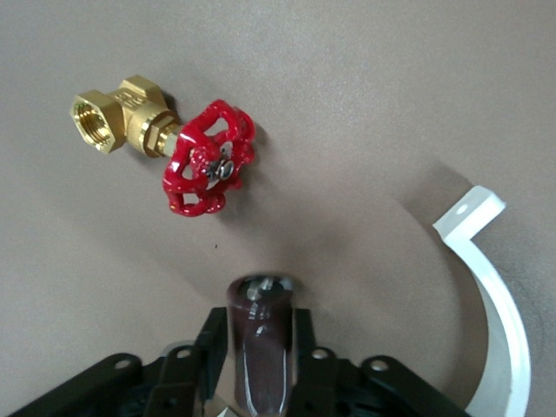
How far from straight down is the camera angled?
15 deg
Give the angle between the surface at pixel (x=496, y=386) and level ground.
90 deg
